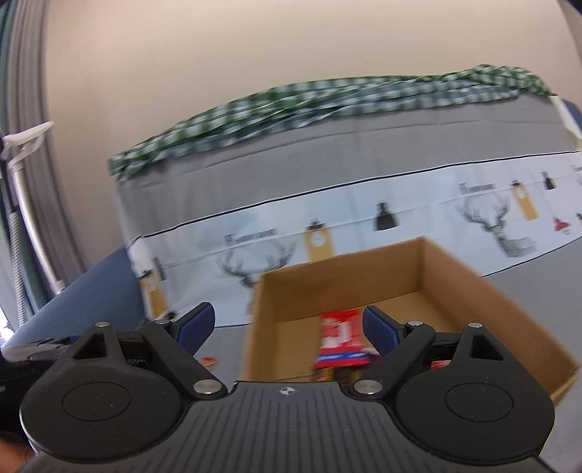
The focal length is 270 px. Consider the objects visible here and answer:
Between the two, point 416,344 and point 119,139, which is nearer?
point 416,344

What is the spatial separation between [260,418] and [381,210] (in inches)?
24.51

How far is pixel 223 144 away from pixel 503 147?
0.80m

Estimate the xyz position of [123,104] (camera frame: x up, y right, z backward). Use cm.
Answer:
(48.4, -57.3, -72.1)

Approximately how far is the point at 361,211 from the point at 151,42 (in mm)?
900

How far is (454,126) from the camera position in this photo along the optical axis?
1.976 ft

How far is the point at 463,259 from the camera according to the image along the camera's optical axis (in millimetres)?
531

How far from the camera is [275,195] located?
64.1 centimetres

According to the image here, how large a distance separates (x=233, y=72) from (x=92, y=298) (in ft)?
2.40

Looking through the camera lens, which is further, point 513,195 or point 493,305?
point 513,195

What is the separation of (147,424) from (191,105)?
889 millimetres

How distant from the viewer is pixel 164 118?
29.44 inches

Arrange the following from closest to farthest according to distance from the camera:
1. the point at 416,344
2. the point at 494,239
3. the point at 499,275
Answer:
1. the point at 416,344
2. the point at 499,275
3. the point at 494,239

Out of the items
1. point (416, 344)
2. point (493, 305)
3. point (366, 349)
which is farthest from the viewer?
point (366, 349)

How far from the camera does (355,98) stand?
0.60m

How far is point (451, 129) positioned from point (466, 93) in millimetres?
160

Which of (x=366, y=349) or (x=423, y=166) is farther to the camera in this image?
(x=423, y=166)

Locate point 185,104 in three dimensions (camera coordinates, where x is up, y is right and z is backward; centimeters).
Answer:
(44.4, -32.7, -73.7)

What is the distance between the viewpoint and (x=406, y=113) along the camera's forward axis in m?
0.61

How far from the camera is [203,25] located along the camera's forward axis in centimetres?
65.2

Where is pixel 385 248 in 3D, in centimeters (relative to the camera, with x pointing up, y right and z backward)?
(-0.6, 15.4, -41.5)

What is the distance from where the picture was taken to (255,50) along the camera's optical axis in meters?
0.69

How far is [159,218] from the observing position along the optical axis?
647 millimetres
